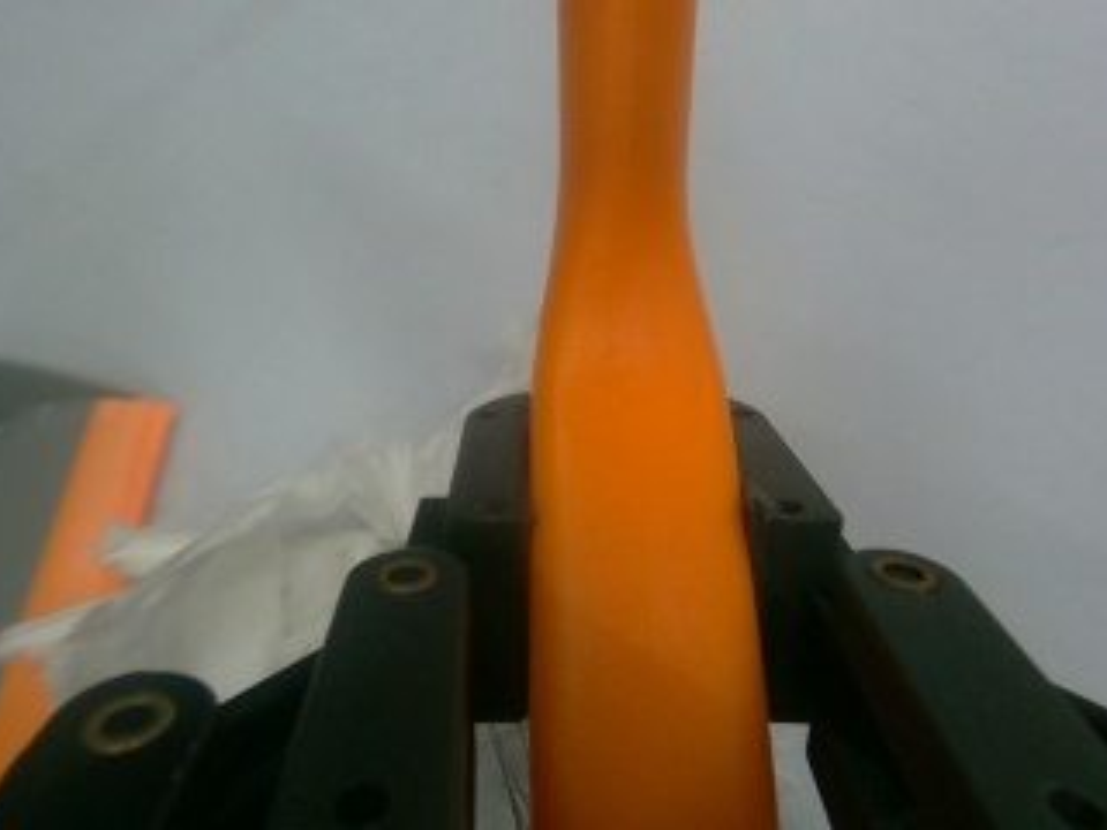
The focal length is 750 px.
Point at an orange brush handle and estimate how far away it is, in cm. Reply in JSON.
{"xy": [652, 759], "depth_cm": 6.7}
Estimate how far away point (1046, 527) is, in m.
0.14
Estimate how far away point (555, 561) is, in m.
0.08
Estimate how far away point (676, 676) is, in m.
0.07
